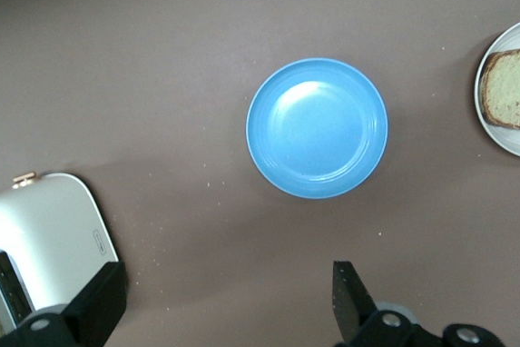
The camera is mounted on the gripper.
Is the blue plate at pixel (318,129) beyond where the jaws end up after a 60 cm advance along their pointing direction? -> no
The toaster at pixel (42,232) closer than 71 cm to the fingertips? -> yes
do i go right to grab the blue plate at pixel (318,129)? -> yes
How far above or below the gripper's pointing line does the blue plate at pixel (318,129) sit in the in-hand camera? -> up by 4.1 cm
